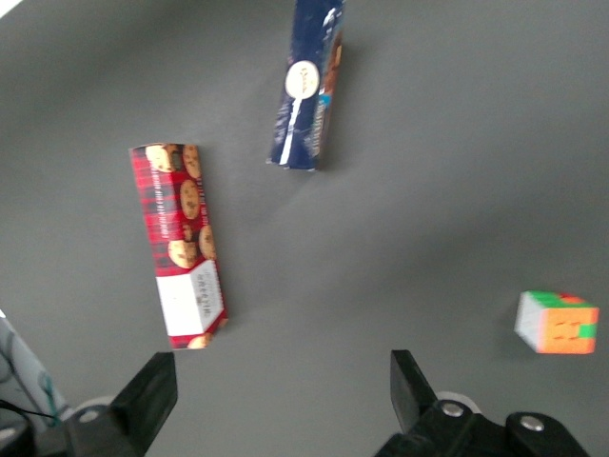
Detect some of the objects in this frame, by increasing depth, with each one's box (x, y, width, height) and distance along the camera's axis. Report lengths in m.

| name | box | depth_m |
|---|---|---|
| Rubik's cube | [515, 291, 84, 63] | 0.391 |
| red cookie box | [130, 143, 97, 206] | 0.406 |

